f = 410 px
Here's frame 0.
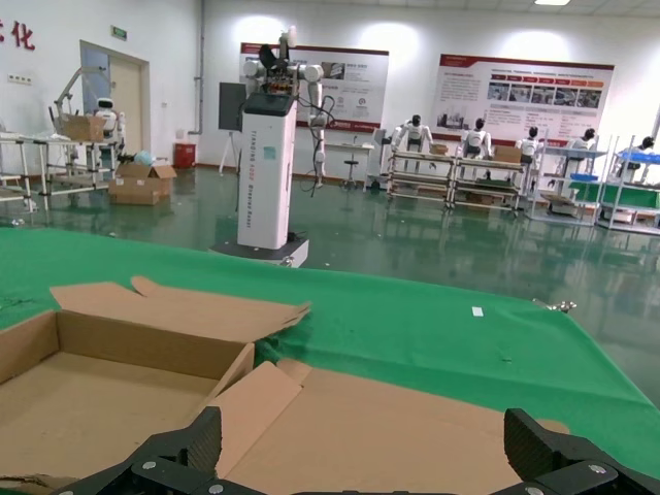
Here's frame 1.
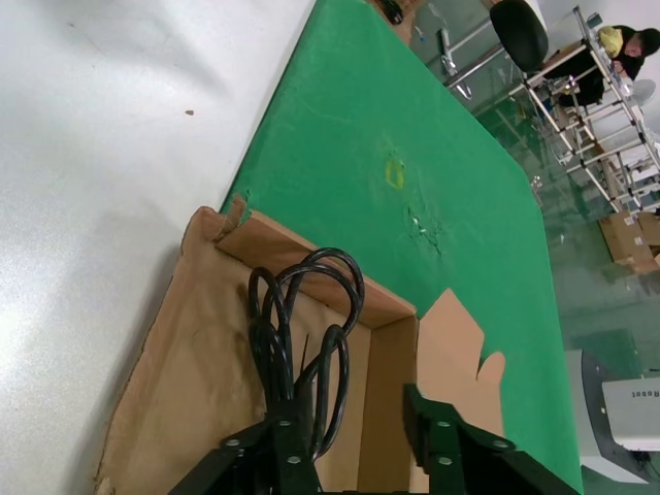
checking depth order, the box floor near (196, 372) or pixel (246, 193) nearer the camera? Looks like the box floor near (196, 372).
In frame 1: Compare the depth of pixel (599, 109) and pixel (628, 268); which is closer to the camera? Looks like pixel (599, 109).
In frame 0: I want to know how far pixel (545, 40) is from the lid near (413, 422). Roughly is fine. Around 7.1 m, point to point.
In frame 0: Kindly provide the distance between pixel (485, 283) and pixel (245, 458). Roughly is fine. It comes to 3.1 m.
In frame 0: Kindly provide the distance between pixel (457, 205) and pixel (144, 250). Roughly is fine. Around 5.7 m, point to point.
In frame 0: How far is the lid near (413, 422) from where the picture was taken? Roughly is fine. Around 0.4 m.
